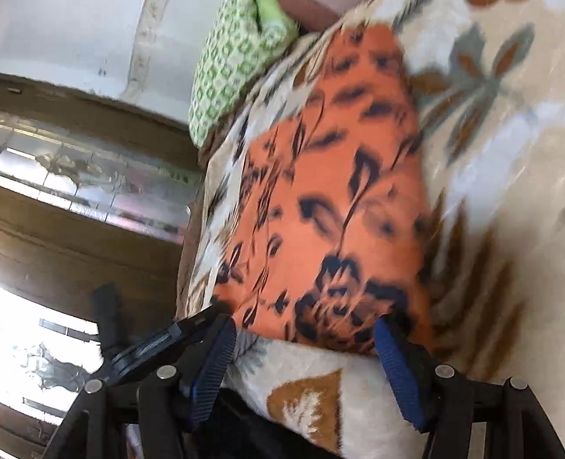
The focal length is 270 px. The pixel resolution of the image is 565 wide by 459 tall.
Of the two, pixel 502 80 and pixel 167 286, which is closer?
pixel 502 80

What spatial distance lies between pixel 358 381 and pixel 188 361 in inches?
5.30

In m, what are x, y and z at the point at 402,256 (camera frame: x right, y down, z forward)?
(0.064, 0.014, 0.134)

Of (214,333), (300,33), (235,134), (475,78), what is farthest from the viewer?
(235,134)

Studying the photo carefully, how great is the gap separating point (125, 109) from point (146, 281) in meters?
0.838

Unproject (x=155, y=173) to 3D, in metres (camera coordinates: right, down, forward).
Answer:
(-0.589, -0.263, 1.135)

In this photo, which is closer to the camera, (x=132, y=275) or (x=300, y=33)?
(x=300, y=33)

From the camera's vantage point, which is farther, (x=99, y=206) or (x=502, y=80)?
(x=99, y=206)

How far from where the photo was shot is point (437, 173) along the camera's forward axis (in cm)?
15.7

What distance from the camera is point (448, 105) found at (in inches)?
6.34

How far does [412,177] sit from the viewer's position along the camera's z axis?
0.493 ft

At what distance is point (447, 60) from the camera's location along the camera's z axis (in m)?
0.170

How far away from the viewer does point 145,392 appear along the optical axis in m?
0.061

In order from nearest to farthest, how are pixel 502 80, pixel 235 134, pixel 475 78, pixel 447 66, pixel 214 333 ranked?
pixel 214 333
pixel 502 80
pixel 475 78
pixel 447 66
pixel 235 134

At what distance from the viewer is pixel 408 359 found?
76mm

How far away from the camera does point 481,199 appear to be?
125 millimetres

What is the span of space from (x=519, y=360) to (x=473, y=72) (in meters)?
0.201

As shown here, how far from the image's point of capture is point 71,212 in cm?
87.6

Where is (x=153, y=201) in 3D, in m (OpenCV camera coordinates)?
(-0.578, -0.132, 1.111)

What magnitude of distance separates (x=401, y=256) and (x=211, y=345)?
0.104 m

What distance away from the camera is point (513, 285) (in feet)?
0.313

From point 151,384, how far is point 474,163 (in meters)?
0.196

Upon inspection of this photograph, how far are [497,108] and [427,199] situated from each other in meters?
0.085
